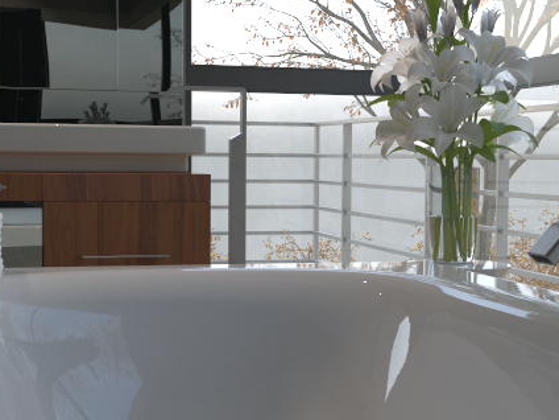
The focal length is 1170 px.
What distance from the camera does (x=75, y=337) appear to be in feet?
8.17

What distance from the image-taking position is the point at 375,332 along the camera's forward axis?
8.28ft

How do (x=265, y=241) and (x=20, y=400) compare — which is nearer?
(x=20, y=400)

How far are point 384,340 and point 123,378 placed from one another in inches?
22.4

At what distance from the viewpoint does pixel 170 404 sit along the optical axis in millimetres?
2536

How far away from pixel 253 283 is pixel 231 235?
47.5 inches

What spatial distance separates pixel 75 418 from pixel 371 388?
618 millimetres

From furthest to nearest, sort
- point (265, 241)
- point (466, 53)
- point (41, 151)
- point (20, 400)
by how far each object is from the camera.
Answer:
point (265, 241)
point (41, 151)
point (466, 53)
point (20, 400)

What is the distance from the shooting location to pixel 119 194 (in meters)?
3.58

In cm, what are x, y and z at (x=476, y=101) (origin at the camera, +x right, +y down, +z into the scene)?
(51, -28, 299)

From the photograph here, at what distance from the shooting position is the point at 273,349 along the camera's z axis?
102 inches

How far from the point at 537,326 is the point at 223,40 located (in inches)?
188

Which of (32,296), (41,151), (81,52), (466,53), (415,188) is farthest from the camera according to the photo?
(415,188)

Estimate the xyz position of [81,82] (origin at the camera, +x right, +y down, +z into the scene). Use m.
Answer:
(-0.67, -0.43, 3.97)

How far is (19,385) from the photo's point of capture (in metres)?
2.33

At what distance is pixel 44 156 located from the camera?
3620 millimetres

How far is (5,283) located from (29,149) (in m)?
1.16

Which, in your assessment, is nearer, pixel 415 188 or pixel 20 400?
pixel 20 400

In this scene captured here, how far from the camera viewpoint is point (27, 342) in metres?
2.40

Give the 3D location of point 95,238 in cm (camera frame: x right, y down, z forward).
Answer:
(-56, 9, 356)

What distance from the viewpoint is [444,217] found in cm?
308

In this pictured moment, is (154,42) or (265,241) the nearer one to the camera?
(154,42)

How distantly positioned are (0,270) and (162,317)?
371 millimetres
